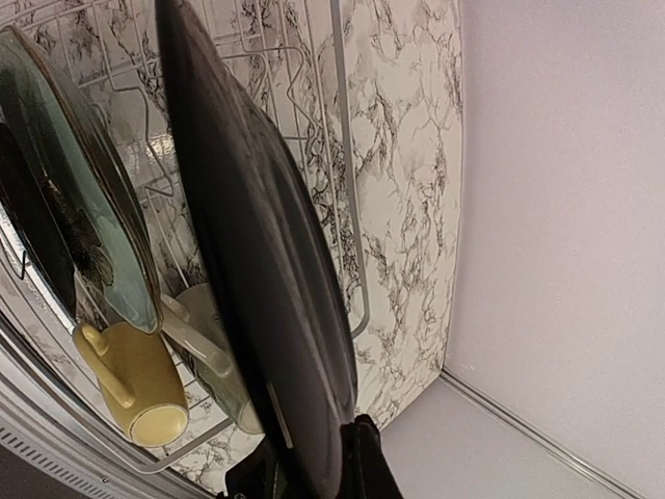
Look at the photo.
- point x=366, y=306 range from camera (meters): 0.60
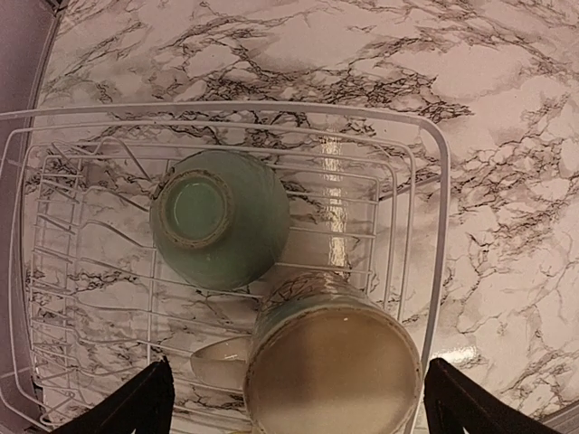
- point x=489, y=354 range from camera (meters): 0.26
